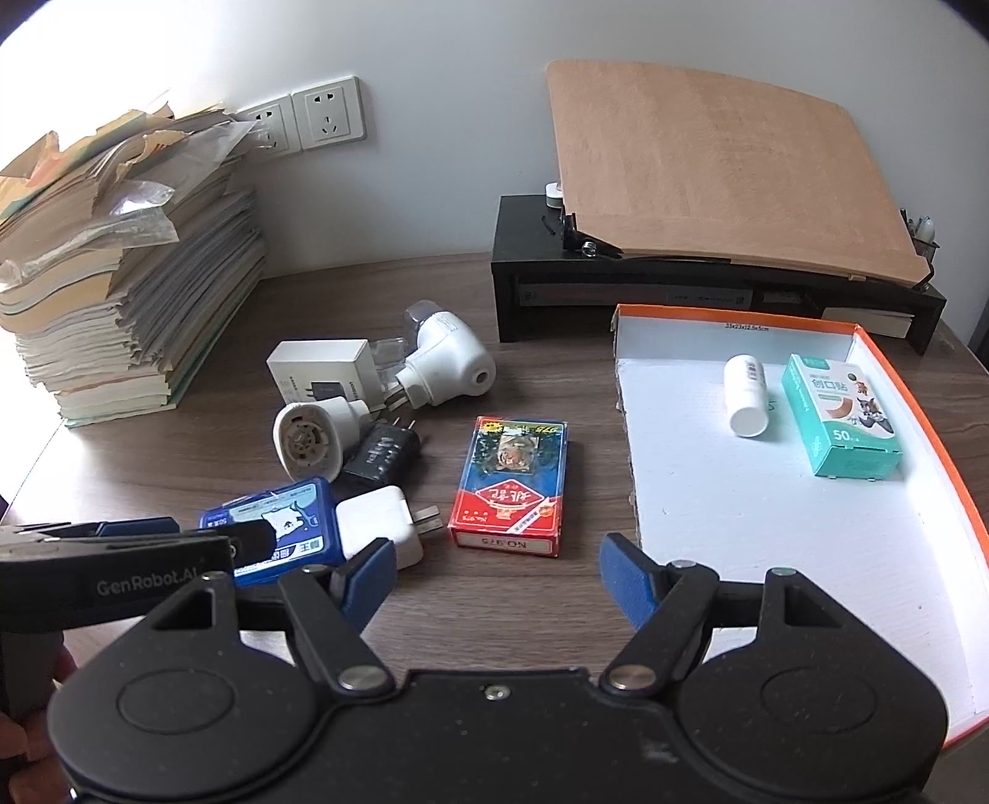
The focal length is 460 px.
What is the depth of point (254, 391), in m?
0.372
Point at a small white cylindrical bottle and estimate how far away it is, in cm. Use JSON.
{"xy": [747, 400], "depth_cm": 26.9}
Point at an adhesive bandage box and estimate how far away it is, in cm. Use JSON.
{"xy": [846, 431], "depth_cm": 23.9}
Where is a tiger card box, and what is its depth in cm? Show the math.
Location: (510, 495)
Endpoints: (461, 480), (562, 489)
Size in the image = sqrt((562 - 461)^2 + (489 - 480)^2) = 101 px
Actual size: about 5.7 cm
Distance from the camera = focal length * actual size / size in the image = 460 * 5.7 / 101 = 26.0 cm
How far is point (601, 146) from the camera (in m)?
0.344
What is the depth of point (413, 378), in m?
0.309
